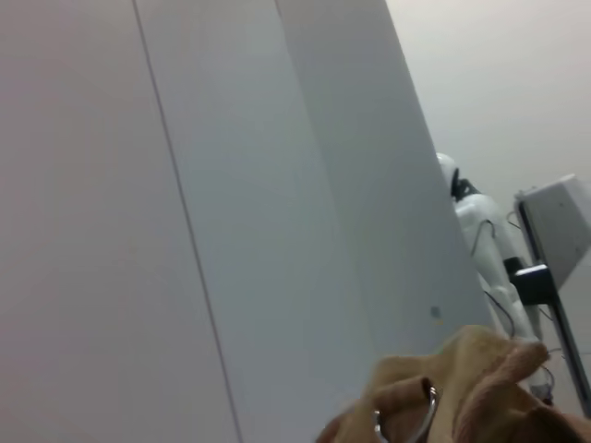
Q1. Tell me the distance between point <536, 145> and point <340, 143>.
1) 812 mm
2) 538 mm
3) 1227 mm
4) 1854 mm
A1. 4

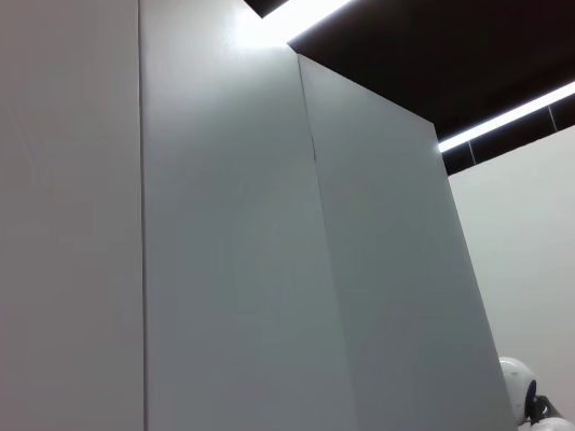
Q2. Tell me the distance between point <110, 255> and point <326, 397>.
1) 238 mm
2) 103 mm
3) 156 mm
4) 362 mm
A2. 4

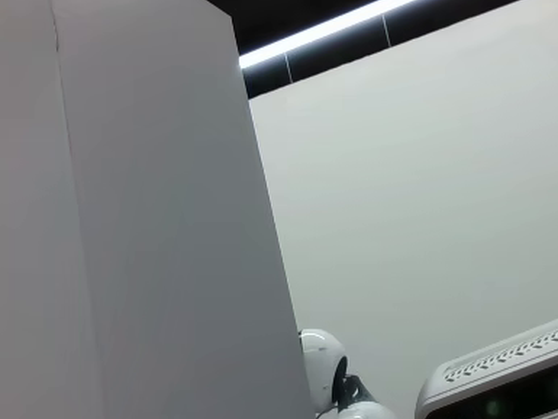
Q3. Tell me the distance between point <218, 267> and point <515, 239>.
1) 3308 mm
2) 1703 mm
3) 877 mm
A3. 2

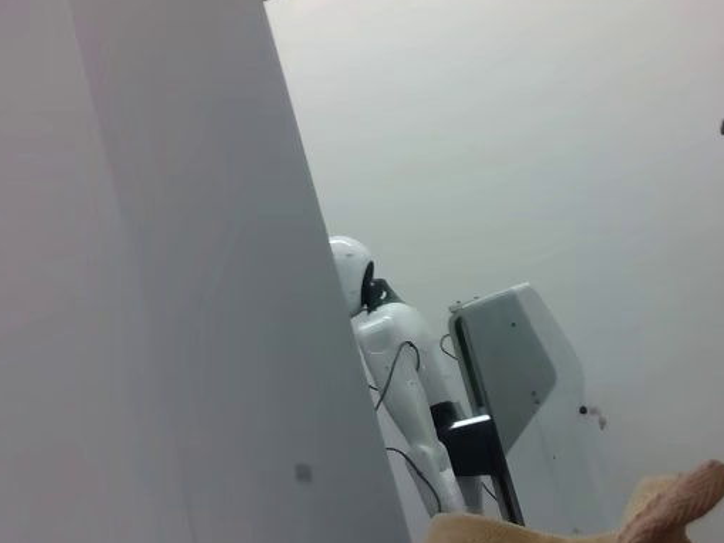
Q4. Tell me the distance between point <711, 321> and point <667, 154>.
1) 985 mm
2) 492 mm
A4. 2

